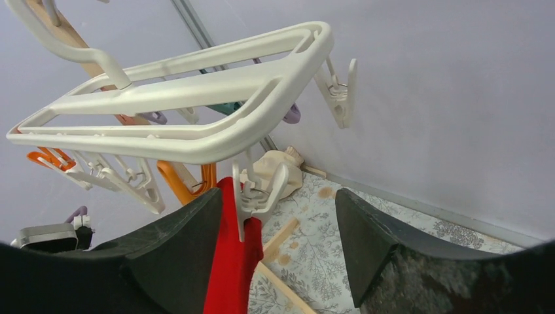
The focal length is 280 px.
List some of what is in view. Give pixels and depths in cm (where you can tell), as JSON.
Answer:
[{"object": "white barred plastic hanger", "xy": [196, 144]}, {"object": "orange clip", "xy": [171, 180], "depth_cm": 16.9}, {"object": "white plastic clip", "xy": [258, 189]}]

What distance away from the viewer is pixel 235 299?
163mm

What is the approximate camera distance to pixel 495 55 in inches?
12.25

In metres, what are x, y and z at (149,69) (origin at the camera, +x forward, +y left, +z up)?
(0.294, 0.137, 0.095)

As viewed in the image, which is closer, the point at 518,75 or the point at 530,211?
the point at 518,75

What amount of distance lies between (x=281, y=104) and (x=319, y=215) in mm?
569

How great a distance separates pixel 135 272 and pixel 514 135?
17.60 inches

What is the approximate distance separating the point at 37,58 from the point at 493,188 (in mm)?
870

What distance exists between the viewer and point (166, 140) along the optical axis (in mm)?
140

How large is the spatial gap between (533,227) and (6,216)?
975mm

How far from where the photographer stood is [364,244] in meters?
0.10

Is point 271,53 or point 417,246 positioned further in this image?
point 271,53

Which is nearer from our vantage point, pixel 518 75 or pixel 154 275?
pixel 154 275

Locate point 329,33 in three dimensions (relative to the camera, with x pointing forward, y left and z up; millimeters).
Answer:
(170, -30, 76)

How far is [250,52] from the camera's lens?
231 millimetres

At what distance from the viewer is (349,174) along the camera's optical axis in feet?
2.33

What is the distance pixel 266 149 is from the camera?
0.94 m

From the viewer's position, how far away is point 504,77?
31.9 centimetres
